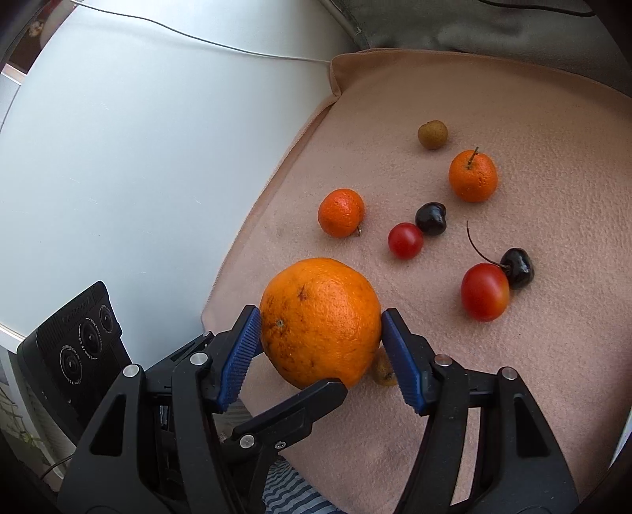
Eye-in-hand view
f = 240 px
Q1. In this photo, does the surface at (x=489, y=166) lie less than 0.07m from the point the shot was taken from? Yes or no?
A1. no

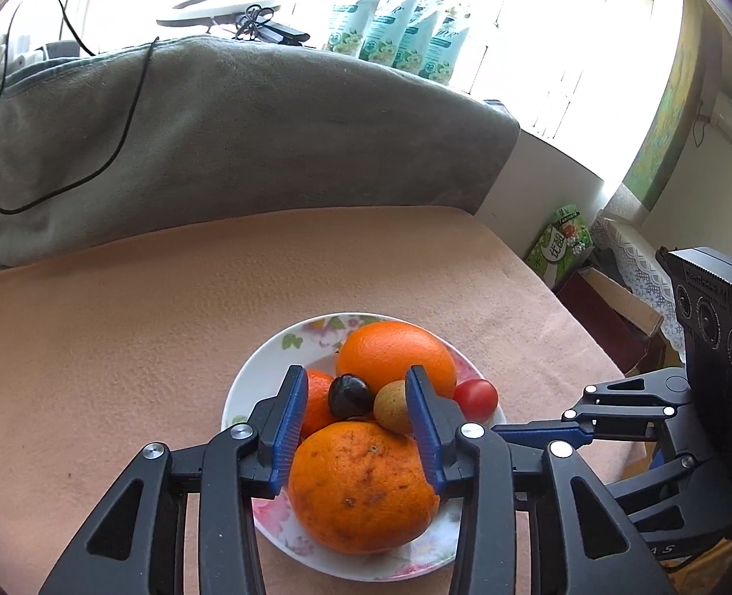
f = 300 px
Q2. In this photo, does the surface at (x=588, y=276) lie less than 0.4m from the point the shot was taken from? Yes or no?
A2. no

